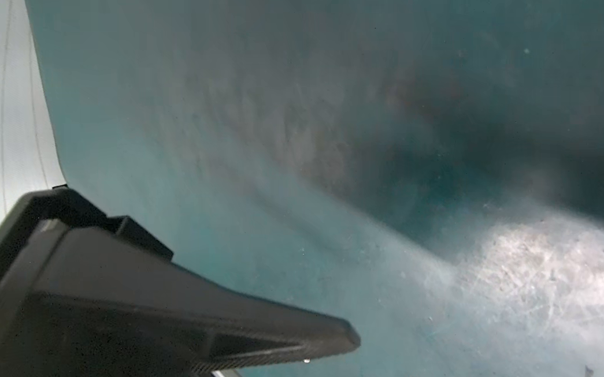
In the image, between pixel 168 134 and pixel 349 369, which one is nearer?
pixel 349 369

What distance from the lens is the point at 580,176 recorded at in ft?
0.349

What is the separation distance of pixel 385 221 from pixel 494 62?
78 mm

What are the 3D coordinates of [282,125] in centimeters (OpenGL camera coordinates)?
(-0.8, 3.1, -20.9)

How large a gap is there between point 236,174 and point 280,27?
0.094 meters

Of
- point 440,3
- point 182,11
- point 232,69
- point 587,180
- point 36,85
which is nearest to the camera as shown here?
point 587,180

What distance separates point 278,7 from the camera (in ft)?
0.626

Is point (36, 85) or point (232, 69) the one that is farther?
point (36, 85)

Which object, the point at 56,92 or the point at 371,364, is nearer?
the point at 371,364

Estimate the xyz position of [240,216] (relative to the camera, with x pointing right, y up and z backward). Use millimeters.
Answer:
(-36, -16, -263)

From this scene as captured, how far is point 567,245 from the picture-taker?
0.113 metres

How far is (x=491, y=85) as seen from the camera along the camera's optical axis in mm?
122

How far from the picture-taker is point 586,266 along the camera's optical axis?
0.110m

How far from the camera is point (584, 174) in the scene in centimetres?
10.5

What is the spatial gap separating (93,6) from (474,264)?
35.5 centimetres

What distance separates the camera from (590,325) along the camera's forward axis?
0.113 metres

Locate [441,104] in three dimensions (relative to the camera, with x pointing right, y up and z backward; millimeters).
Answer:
(52, 29, -137)

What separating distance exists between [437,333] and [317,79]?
4.74 inches

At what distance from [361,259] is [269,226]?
7.3cm

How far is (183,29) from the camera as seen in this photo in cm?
26.0

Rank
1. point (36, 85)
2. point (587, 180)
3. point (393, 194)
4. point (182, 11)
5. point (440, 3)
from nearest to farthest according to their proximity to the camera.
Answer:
point (587, 180) → point (440, 3) → point (393, 194) → point (182, 11) → point (36, 85)

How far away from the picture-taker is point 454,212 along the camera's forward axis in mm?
143
